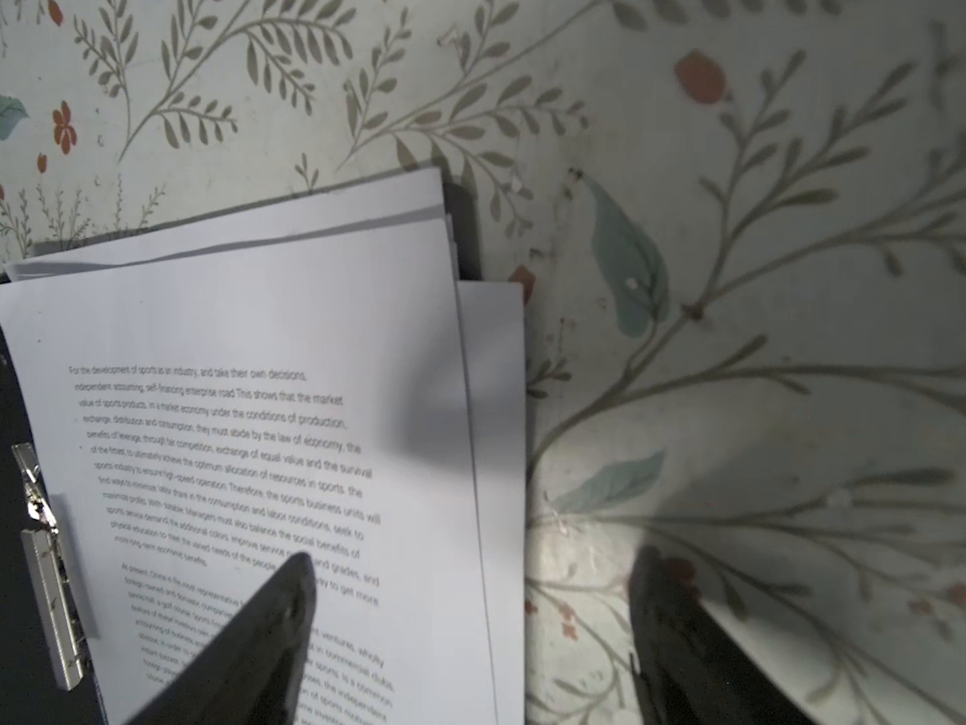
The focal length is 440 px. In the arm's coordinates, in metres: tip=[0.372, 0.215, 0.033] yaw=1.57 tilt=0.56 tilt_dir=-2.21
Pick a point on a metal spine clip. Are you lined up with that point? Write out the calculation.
Metal spine clip: at (64, 633)
Going straight down, the gripper lands at: (502, 532)
Gap right in the picture ~ -0.199 m
Gap up in the picture ~ -0.088 m
Picture right, in the arm's axes = (cos(yaw), sin(yaw)) = (cos(1.57), sin(1.57)) = (0.001, 1.000)
Picture up, in the arm's axes = (-sin(yaw), cos(yaw)) = (-1.000, 0.001)
Move = gap right * picture right + gap up * picture up = -0.199 * (0.001, 1.000) + (-0.088) * (-1.000, 0.001) = (0.088, -0.199) m
New position = tip + move = (0.372, 0.215) + (0.088, -0.199) = (0.460, 0.016) m
Distance to move = sqrt(0.088**2 + (-0.199)**2) = 0.218 m
Lined up (within 0.02 m)? 0.218 >= 0.02, so no
